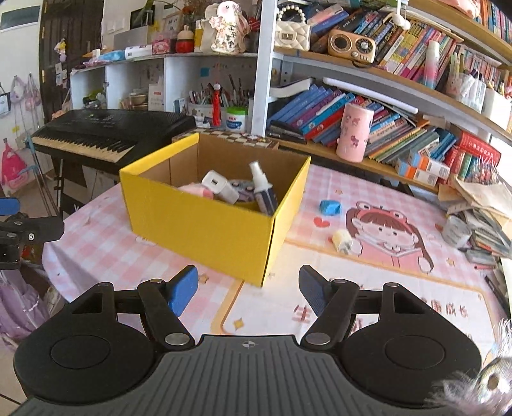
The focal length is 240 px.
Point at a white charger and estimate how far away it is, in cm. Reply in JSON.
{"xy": [219, 187], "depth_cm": 35.4}
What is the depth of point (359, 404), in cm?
3.3
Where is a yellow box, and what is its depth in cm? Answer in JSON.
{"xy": [205, 224], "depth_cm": 28.4}
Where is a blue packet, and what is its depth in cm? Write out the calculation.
Position in the image: (330, 207)
Edges: (318, 207), (341, 207)
Size in pixels = 341 - 318 = 23 px
True size ~ 4.7 cm
Distance = focal length * true size / size in pixels = 240 * 4.7 / 23 = 49.0 cm
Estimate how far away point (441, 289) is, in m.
0.31
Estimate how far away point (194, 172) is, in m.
0.50
